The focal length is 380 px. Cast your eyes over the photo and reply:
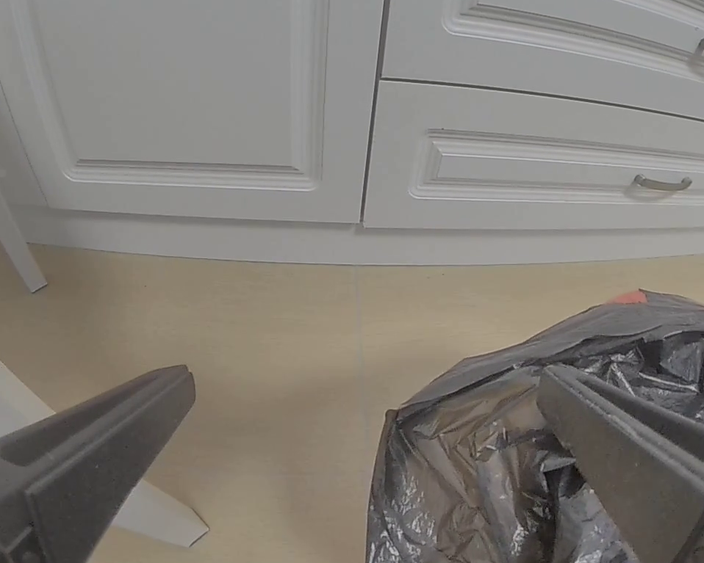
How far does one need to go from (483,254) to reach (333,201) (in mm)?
224

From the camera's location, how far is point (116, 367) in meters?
0.39

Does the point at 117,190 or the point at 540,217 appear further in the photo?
the point at 540,217

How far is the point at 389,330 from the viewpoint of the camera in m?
0.45

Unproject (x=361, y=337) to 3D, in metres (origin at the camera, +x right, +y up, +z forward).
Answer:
(0.011, -0.064, 0.445)

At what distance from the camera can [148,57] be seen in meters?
0.28

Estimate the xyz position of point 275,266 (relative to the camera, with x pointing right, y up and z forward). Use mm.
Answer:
(-99, 18, 498)

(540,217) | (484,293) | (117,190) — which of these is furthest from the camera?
(484,293)

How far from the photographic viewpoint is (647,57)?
277 millimetres

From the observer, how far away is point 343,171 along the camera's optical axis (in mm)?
382

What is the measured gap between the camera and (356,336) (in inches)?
17.49

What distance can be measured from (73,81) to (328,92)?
256mm

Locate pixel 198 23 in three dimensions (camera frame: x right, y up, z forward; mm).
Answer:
(-133, 208, 256)

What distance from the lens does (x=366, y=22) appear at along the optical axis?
0.26 metres

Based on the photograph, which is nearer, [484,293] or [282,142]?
[282,142]

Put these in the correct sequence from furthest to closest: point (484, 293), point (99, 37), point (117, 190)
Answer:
point (484, 293), point (117, 190), point (99, 37)

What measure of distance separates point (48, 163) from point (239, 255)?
0.856ft

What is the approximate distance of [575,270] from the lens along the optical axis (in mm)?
525

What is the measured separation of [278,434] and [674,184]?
564mm

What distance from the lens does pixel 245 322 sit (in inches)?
17.50

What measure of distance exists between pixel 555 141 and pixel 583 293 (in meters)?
0.24

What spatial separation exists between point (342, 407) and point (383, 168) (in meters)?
0.25

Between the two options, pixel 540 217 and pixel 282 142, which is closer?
pixel 282 142
